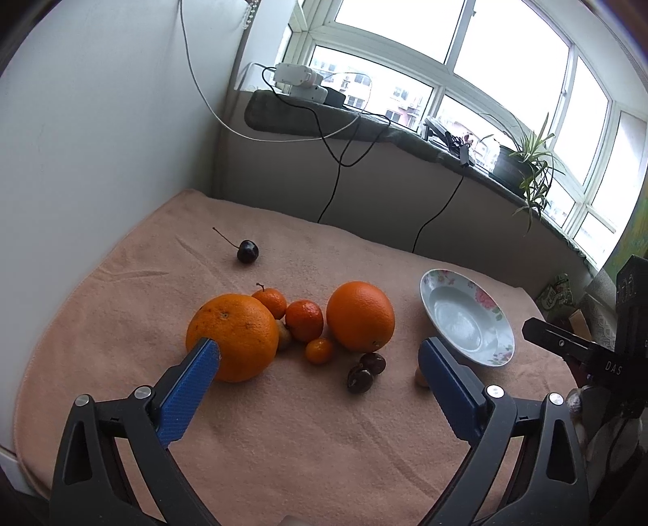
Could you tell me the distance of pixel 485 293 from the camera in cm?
34.5

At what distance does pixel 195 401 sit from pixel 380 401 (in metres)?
0.172

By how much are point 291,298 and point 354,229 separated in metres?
0.333

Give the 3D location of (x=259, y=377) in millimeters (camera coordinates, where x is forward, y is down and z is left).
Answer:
(189, 90, 49)

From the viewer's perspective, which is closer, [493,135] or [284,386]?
[284,386]

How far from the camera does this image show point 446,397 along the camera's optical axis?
77mm

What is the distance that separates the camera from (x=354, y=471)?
0.141 meters

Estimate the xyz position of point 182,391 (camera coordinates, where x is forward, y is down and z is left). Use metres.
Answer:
(0.072, 0.044, 0.049)

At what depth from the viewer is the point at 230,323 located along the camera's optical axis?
162 mm

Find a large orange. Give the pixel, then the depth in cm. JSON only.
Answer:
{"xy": [239, 328], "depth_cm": 16.1}

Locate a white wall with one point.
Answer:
[101,141]

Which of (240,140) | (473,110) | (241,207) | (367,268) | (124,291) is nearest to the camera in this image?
(124,291)

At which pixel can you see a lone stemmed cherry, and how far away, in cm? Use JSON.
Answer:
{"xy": [247, 251], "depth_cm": 28.5}

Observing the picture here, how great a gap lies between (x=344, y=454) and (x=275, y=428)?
0.058 meters

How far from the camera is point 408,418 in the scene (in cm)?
18.8

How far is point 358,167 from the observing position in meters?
0.480

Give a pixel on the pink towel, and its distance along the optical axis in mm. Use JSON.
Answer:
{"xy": [283, 436], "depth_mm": 154}

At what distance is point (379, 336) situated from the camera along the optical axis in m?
0.207

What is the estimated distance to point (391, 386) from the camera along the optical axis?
214 mm

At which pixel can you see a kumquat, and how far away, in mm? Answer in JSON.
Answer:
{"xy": [319, 344], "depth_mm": 211}

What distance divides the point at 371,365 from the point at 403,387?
1.74 inches

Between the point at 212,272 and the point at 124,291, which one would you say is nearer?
the point at 124,291
